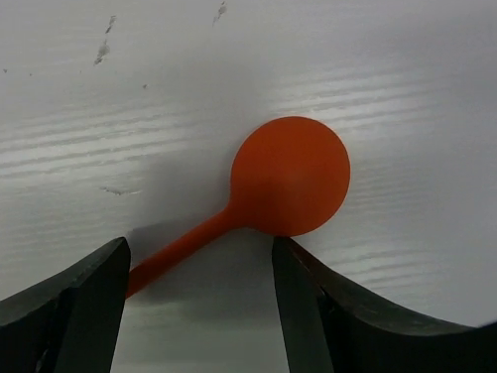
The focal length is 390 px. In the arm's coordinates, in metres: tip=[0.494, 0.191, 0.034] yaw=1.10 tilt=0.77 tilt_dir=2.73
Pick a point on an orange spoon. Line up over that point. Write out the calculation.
Orange spoon: at (292, 177)
Where the gripper would land: (200, 245)
Offset right in the image: about 0.033 m
Offset up in the image: about 0.026 m
Image right, in the arm's axes = (cos(yaw), sin(yaw)) = (cos(1.10), sin(1.10)) = (0.454, 0.891)
Image up, in the arm's axes = (-sin(yaw), cos(yaw)) = (-0.891, 0.454)
Move = offset right * image right + offset up * image up = 0.033 * (0.454, 0.891) + 0.026 * (-0.891, 0.454) = (-0.008, 0.041) m
New position = tip + move = (0.494, 0.191) + (-0.008, 0.041) = (0.486, 0.232) m
Length of the move = sqrt((-0.008)^2 + 0.041^2) = 0.042 m
Already lined up (within 0.02 m)? 0.042 >= 0.02, so no
